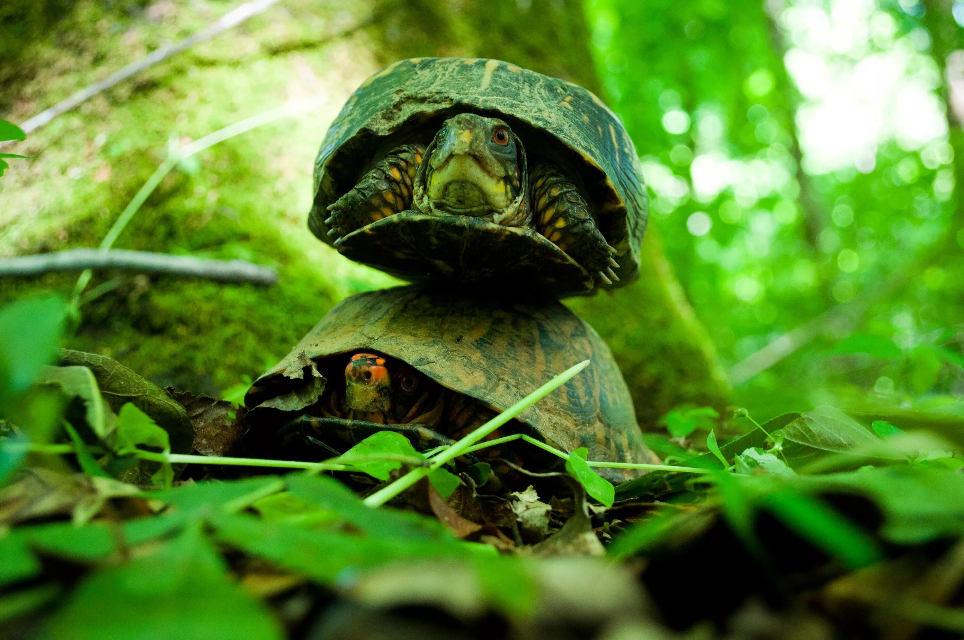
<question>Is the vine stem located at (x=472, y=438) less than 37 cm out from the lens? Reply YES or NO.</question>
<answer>YES</answer>
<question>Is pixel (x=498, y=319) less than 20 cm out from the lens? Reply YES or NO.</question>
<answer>NO</answer>
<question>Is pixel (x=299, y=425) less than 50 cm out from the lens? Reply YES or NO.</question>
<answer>YES</answer>
